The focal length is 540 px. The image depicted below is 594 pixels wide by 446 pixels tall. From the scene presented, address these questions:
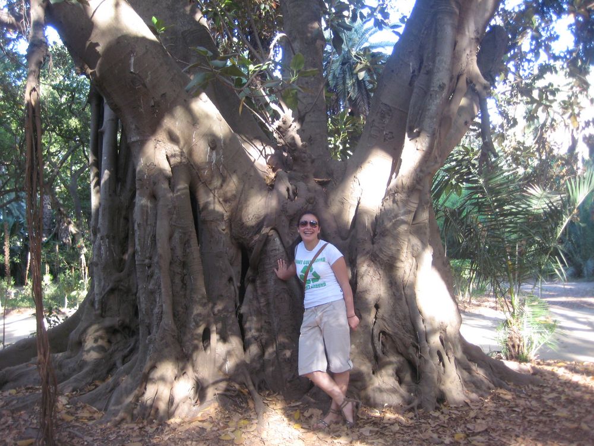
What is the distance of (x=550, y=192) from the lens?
22.2ft

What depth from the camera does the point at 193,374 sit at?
463cm

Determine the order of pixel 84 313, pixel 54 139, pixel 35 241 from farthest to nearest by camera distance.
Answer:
pixel 54 139, pixel 84 313, pixel 35 241

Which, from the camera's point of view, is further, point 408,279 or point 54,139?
point 54,139

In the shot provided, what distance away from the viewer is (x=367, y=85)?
19141 millimetres

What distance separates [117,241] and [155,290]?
149 centimetres

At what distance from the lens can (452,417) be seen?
173 inches

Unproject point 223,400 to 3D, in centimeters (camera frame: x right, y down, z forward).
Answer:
(-61, 148, 449)

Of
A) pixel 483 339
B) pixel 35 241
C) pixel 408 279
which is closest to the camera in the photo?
pixel 35 241

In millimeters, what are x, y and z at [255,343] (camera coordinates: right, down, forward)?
(-379, 1105, 4945)

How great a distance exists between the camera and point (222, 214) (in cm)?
509

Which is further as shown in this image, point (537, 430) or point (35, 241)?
point (537, 430)

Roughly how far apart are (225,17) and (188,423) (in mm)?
5431

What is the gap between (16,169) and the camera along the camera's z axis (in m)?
5.65

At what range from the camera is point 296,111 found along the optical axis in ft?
20.2

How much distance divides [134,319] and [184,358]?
1.49 metres

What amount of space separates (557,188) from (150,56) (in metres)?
6.01

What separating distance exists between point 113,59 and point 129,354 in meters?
2.95

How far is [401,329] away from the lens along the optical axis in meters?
4.86

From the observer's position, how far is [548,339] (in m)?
6.80

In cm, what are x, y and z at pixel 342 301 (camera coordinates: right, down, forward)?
(36, 63, 431)

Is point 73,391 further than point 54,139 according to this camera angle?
No

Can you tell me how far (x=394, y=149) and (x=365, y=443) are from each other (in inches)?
115
